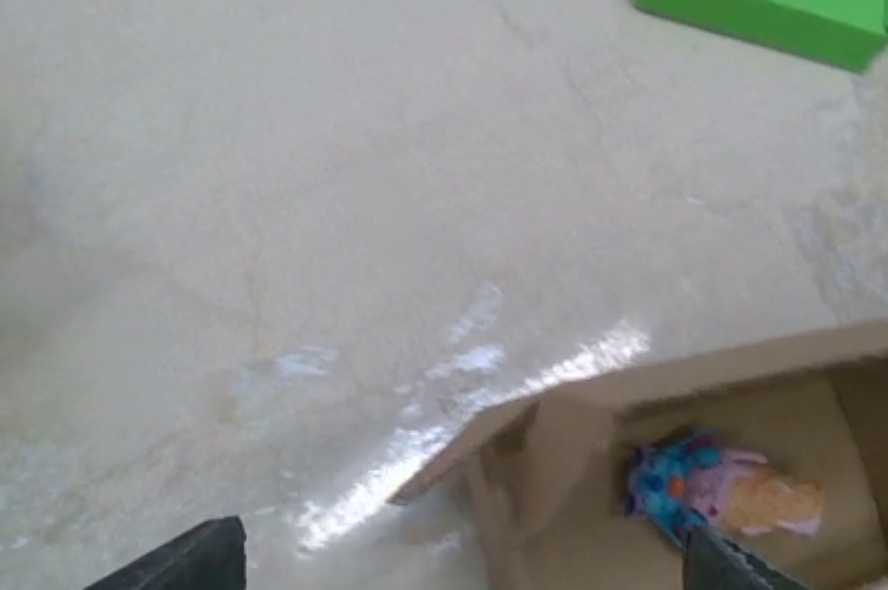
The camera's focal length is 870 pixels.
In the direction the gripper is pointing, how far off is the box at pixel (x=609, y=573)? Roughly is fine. 100 millimeters.
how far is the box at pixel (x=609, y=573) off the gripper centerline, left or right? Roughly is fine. Right 50 millimeters.
